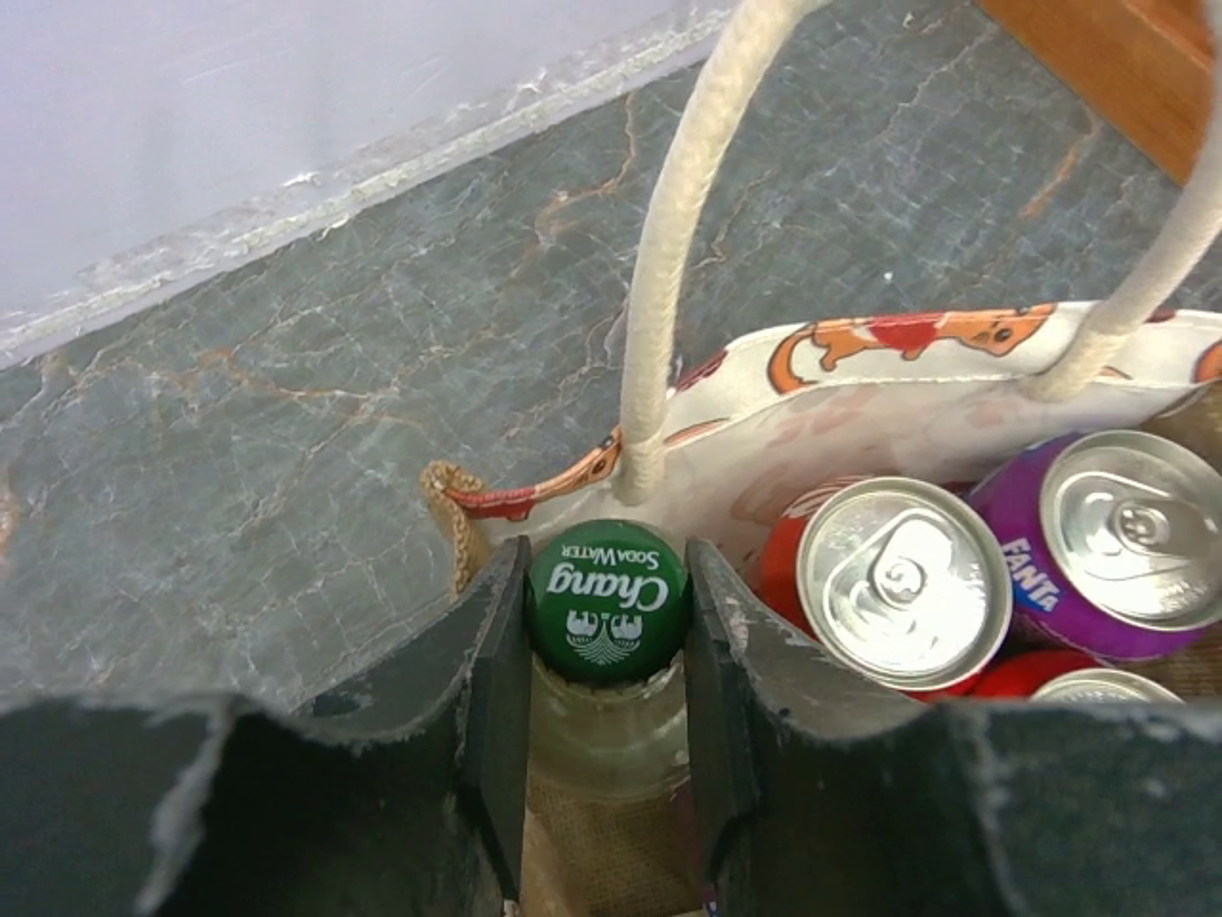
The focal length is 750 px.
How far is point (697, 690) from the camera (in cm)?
7.9
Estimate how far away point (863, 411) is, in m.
0.213
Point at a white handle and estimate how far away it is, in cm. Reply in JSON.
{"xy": [659, 272], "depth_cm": 14.2}
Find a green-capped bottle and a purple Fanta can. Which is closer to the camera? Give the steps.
Green-capped bottle: at (608, 597), depth ≈ 11.5 cm
Purple Fanta can: at (1104, 520), depth ≈ 19.4 cm
Compare the depths: 11.5 < 19.4
Closer to the camera: green-capped bottle
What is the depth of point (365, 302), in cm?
34.3
